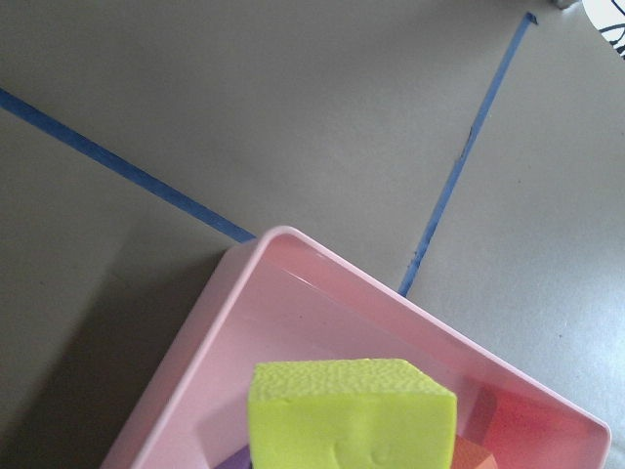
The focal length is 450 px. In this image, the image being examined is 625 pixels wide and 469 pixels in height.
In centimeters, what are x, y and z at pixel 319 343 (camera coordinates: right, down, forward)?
(0.5, 8.4, 35.8)

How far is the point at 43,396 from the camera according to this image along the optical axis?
0.278 meters

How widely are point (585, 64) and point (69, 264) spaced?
1.777 ft

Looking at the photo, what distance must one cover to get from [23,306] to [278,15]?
271mm

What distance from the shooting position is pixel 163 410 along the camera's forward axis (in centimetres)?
21.3

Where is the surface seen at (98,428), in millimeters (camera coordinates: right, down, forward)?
(-137, 122, 289)

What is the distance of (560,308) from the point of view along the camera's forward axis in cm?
47.7

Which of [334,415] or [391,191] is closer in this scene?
[334,415]

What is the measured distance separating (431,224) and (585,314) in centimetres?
23.0

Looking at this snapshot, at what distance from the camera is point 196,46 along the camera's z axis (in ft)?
1.062

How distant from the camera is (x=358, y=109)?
1.243ft

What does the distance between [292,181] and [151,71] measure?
0.125 m

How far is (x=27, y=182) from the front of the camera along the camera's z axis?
0.914 feet

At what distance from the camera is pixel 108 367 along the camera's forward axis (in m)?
0.293

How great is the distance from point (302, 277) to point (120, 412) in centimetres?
15.2

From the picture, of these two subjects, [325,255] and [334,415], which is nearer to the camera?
[334,415]

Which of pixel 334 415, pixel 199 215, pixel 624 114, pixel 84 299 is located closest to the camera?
pixel 334 415

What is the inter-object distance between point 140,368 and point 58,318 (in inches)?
2.38

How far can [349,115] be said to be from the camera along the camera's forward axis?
1.229 feet

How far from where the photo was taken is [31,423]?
0.902 feet

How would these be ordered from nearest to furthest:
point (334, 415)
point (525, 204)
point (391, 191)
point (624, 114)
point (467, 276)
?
point (334, 415)
point (391, 191)
point (467, 276)
point (525, 204)
point (624, 114)

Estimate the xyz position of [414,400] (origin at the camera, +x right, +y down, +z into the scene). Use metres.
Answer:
(0.025, 0.040, 0.112)

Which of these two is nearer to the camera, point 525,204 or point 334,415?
point 334,415
